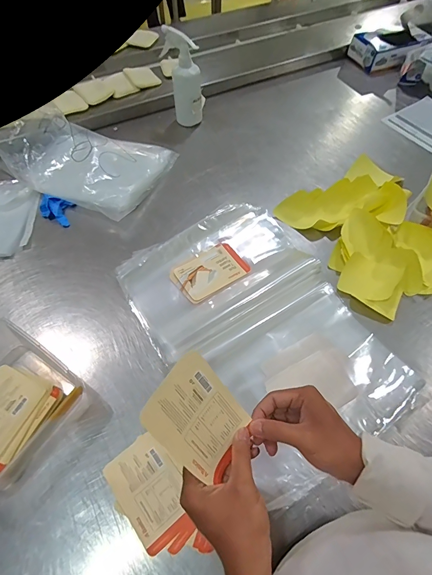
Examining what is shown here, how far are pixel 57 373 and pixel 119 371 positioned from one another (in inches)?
3.91

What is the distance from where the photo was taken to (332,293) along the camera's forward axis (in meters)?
0.61

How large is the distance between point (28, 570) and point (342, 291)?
0.63 meters

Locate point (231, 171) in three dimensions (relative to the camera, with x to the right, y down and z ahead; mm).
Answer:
(39, -283, 801)

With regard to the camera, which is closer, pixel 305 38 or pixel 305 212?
pixel 305 212

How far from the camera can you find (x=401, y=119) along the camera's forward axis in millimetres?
913

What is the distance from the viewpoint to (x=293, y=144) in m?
0.85

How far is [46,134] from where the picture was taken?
736 millimetres

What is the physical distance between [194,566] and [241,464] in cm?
20.9

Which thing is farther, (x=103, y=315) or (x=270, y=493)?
(x=103, y=315)

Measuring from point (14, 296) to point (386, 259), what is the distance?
2.339 feet

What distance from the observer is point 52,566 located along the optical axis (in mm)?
417

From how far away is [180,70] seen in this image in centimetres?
80.3

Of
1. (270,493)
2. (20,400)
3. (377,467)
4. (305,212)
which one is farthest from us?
(305,212)

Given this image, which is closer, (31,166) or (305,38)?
(31,166)

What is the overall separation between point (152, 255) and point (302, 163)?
46.8 cm

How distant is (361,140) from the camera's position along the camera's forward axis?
2.920ft

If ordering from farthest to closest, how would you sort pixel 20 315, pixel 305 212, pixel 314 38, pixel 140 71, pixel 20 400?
pixel 314 38
pixel 140 71
pixel 305 212
pixel 20 315
pixel 20 400

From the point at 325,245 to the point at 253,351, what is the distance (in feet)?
0.96

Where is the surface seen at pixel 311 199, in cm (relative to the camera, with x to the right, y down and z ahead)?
(20.9, -19.3, 72.2)

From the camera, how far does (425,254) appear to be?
66.1 centimetres

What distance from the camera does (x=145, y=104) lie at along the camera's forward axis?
935mm

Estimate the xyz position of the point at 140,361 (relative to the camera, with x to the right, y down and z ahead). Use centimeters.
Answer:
(-12.9, 12.6, 55.7)
